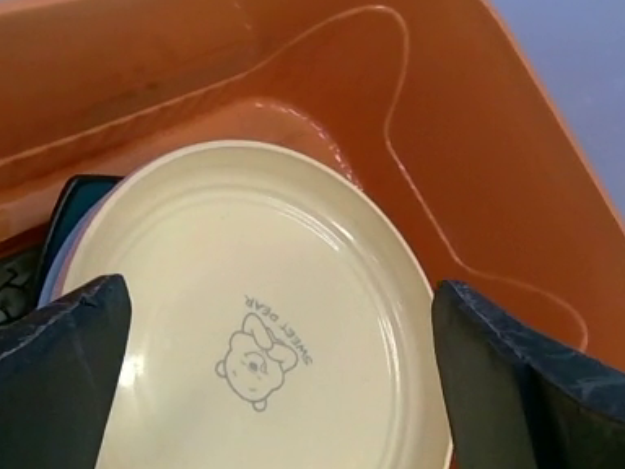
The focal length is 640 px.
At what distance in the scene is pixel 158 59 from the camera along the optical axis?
0.901ft

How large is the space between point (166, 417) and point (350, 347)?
10.1 cm

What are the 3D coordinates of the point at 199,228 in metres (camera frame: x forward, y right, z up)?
(0.290, -0.051, 0.003)

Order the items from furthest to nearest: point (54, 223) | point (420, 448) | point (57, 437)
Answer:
point (420, 448) → point (54, 223) → point (57, 437)

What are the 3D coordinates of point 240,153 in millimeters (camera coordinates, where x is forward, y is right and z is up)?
(302, -34, 38)

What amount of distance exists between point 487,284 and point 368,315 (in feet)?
0.432

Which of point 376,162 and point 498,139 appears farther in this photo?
point 376,162

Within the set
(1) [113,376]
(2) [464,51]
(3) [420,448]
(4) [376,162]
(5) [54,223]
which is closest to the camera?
(1) [113,376]

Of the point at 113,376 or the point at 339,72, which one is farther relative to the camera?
the point at 339,72

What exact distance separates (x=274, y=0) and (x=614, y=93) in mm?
272

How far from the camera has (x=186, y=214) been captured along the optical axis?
0.937ft

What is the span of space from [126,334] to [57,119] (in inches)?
5.91

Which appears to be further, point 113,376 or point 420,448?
point 420,448

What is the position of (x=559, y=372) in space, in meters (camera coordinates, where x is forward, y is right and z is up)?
(0.090, 0.034, -0.019)

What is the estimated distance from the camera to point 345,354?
0.315m

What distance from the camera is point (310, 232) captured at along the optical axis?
0.327 meters

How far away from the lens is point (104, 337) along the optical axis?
0.135 m

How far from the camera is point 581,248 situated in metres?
0.379

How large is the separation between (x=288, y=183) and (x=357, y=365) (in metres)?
0.096

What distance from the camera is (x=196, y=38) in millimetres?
278

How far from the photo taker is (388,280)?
0.333 meters

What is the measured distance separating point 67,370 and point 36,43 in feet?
0.423

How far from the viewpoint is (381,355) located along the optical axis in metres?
0.320
